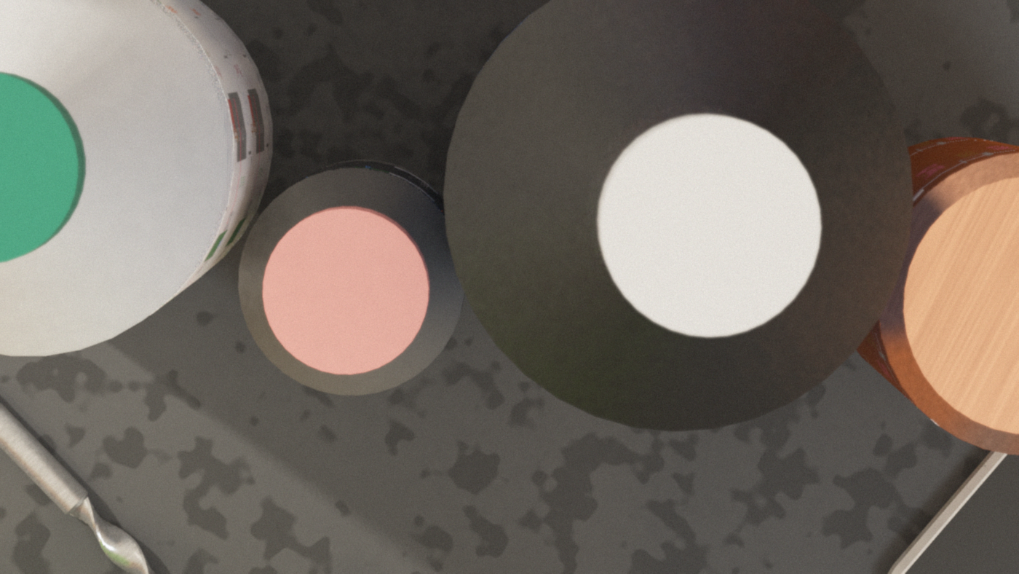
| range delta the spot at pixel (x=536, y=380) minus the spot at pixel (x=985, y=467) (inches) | -7.1 |
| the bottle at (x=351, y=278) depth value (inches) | 31.8 |
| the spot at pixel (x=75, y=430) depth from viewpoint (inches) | 35.8 |
